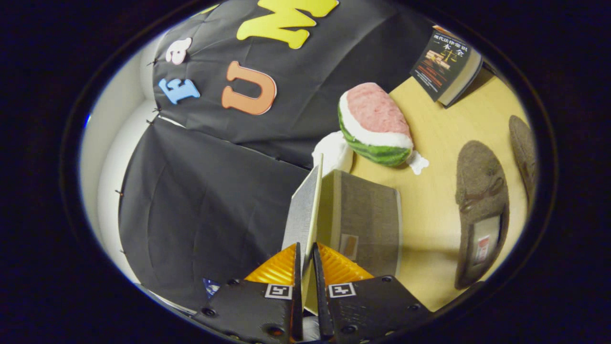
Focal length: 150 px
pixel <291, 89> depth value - 560mm
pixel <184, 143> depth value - 823mm
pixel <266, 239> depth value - 872mm
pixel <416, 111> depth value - 289mm
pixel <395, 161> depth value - 261mm
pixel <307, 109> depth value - 649mm
